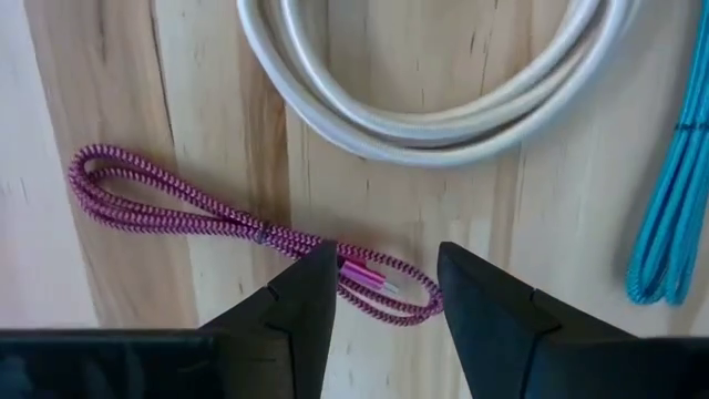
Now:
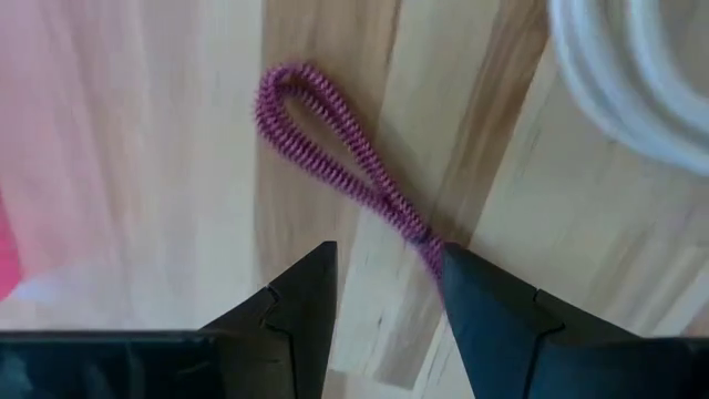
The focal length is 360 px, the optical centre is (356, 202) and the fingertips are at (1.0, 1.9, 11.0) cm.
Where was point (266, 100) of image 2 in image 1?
[78, 185]
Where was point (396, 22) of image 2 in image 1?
[166, 102]
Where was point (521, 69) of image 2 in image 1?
[274, 125]
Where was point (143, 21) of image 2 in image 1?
out of view
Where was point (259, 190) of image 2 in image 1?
[90, 265]
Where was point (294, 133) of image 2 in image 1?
[116, 203]
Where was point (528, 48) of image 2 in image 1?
[273, 108]
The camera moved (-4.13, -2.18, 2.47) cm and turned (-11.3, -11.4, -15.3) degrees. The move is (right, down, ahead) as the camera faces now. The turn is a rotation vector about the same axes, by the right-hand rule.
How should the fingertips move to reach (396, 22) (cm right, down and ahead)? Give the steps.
Same point in image 1: (166, 102)
Lens distortion: small
Corrected for the turn = (166, 102) rotated by (11.3, 11.4, 15.3) degrees = (279, -8)
Shift in x = 279 − 396 = -117 px
Pixels from centre = 279 − 356 = -77 px
Depth = (focal length × move right − pixels from centre × move ahead) ÷ shift = (360 × (-4.13) − (-77) × 2.47) ÷ (-117) = (-1486.8 − (-190.19)) ÷ (-117) = -1296.61 ÷ (-117) = 11.1 cm
Right of the camera = (x − centre x) × depth ÷ focal length = (396 − 356) × 11.1 ÷ 360 = 1.2 cm
Down from the camera = (y − centre y) × depth ÷ focal length = (22 − 202) × 11.1 ÷ 360 = -5.5 cm
From the fingertips = (right, down, depth) − fingertips = (1.2, -5.5, 11.1) − (1.0, 1.9, 11.0) = (0.2, -7.4, 0.1) cm
Would the fingertips close on that exact spot? no
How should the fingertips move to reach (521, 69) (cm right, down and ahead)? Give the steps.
Same point in image 1: (274, 125)
Lens distortion: small
Corrected for the turn = (274, 125) rotated by (11.3, 11.4, 15.3) degrees = (377, 39)
Shift in x = 377 − 521 = -144 px
Pixels from centre = 377 − 356 = 21 px
Depth = (focal length × move right − pixels from centre × move ahead) ÷ shift = (360 × (-4.13) − 21 × 2.47) ÷ (-144) = (-1486.8 − 51.87) ÷ (-144) = -1538.67 ÷ (-144) = 10.7 cm
Right of the camera = (x − centre x) × depth ÷ focal length = (521 − 356) × 10.7 ÷ 360 = 4.9 cm
Down from the camera = (y − centre y) × depth ÷ focal length = (69 − 202) × 10.7 ÷ 360 = -4.0 cm
From the fingertips = (right, down, depth) − fingertips = (4.9, -4.0, 10.7) − (1.0, 1.9, 11.0) = (3.9, -5.9, -0.3) cm
Would the fingertips close on that exact spot? no
